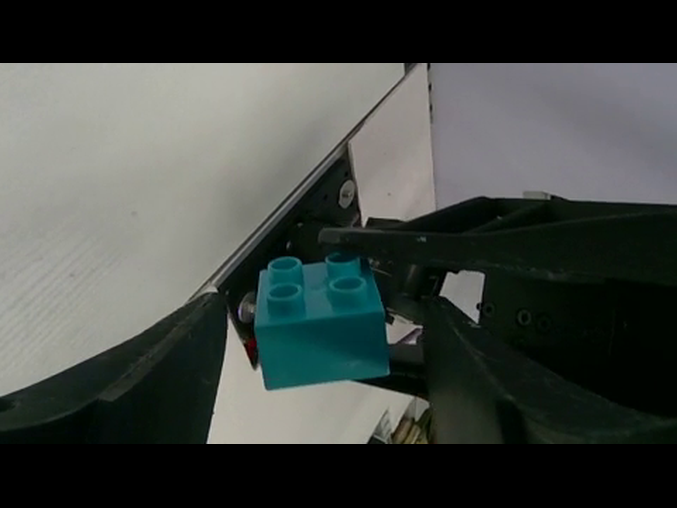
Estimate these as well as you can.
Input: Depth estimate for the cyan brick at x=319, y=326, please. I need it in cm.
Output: 13.1 centimetres
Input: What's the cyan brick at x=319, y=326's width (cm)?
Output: 3.1 centimetres
